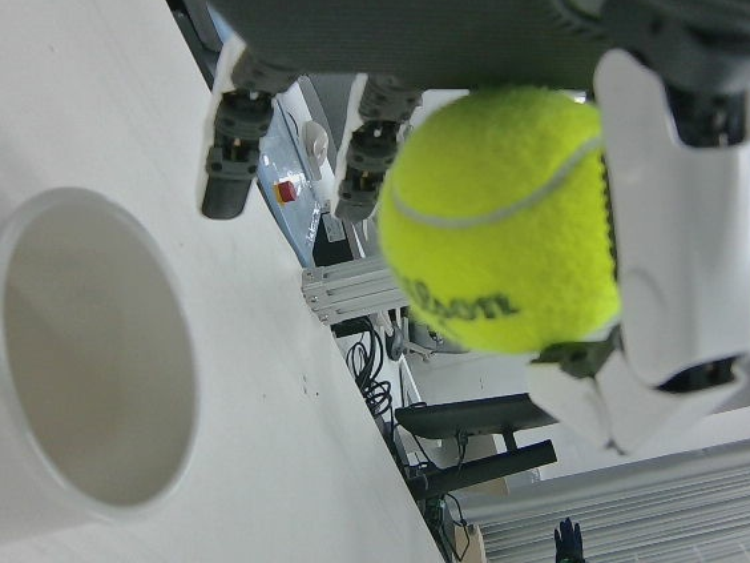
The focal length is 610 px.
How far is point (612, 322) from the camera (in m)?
0.12
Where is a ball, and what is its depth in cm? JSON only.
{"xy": [495, 206], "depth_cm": 10.6}
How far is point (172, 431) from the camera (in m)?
0.22
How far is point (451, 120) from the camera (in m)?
0.11
